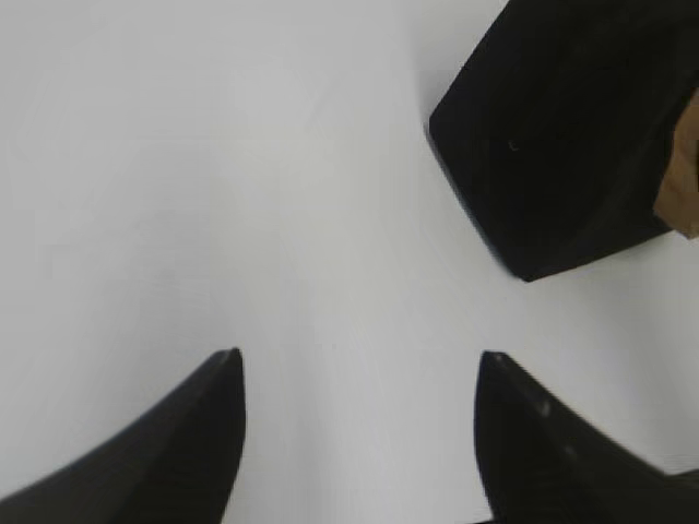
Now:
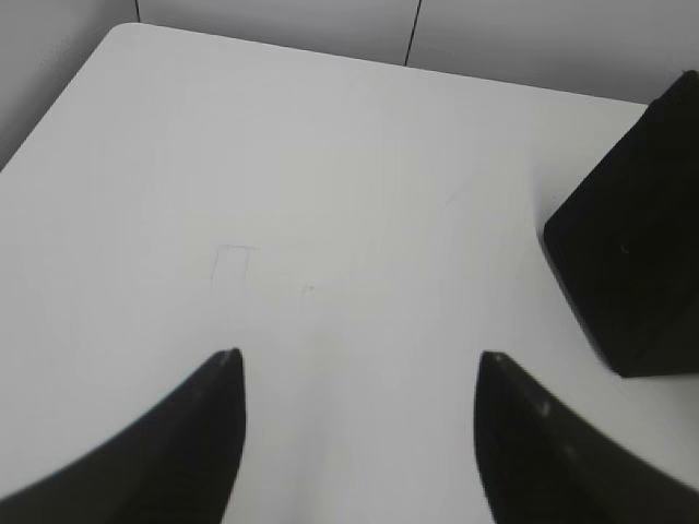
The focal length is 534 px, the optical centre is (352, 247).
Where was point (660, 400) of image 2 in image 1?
[567, 298]
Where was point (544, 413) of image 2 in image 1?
on the gripper
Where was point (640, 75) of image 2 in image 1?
out of view
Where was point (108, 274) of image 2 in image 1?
out of view
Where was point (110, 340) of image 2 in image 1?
out of view
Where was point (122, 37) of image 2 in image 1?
out of view
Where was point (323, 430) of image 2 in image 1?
hidden
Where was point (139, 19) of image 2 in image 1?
out of view
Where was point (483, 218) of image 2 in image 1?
[360, 125]
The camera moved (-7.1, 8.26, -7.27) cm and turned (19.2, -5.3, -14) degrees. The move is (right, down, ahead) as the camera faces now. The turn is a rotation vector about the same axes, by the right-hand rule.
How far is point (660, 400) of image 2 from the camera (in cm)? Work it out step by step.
Same point in image 1: (567, 298)
Lens distortion: small
Without the rotation = (567, 298) rotated by (-19.2, 5.3, 14) degrees = (610, 566)
Shift in y = 566 - 400 = 166 px
Pixels from centre = 566 - 247 = 319 px
Depth = (focal length * move down - pixels from centre * move ahead) / shift = (534 * 8.26 - 319 * (-7.27)) / 166 = (4410.84 - (-2319.13)) / 166 = 6729.97 / 166 = 40.5 cm
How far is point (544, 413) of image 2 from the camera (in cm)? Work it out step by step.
Same point in image 1: it moves with the camera, so can't triangulate
Depth by eye ~ 9.0 cm
